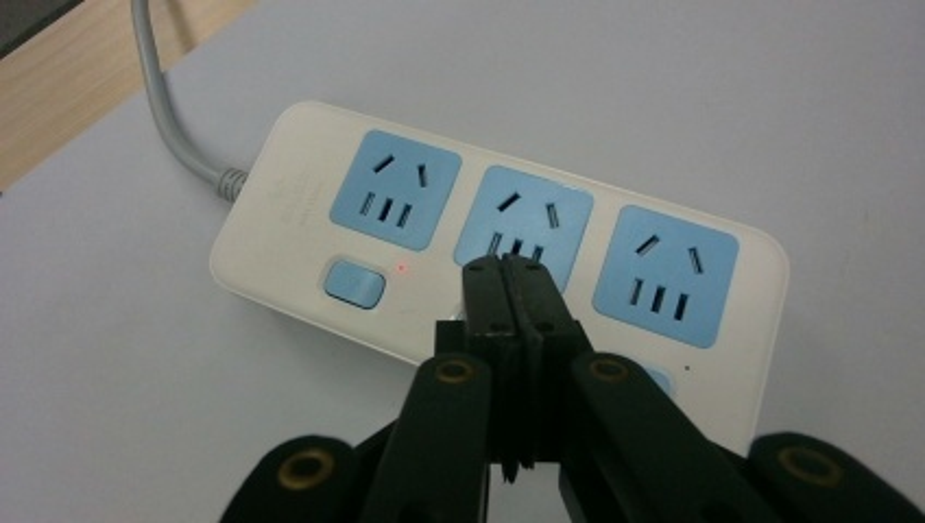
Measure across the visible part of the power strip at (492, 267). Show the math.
True span: about 16.5 cm
Opposite edges: (242, 196), (770, 347)
Apparent span = sqrt((770 - 242)^2 + (347 - 196)^2) = 549 px
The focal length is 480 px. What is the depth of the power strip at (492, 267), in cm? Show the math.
Depth = focal length * true span / apparent span = 480 * 16.5 / 549 = 14.4 cm
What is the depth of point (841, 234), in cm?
16.4
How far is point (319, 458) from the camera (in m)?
0.058
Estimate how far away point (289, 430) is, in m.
0.163
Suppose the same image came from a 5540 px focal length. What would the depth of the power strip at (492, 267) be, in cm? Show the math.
Depth = focal length * true span / apparent span = 5540 * 16.5 / 549 = 166.5 cm
